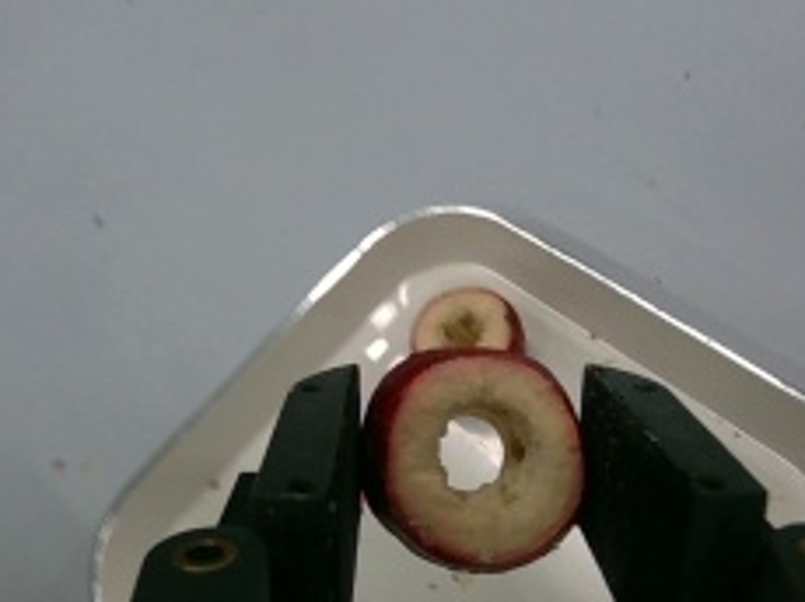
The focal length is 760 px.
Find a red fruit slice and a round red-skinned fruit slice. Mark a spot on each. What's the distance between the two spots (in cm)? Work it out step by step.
Red fruit slice: pixel (470, 316), depth ≈ 19.6 cm
Round red-skinned fruit slice: pixel (484, 526), depth ≈ 7.9 cm
Gap across the image ≈ 3.2 cm
Depth gap = 19.6 − 7.9 = 11.7 cm
Straight-line distance = √(gap across the image² + depth gap²) = √(3.2² + 11.7²) = 12.1 cm
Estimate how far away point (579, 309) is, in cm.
19.9
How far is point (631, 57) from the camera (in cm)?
24.1
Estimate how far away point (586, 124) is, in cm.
23.5
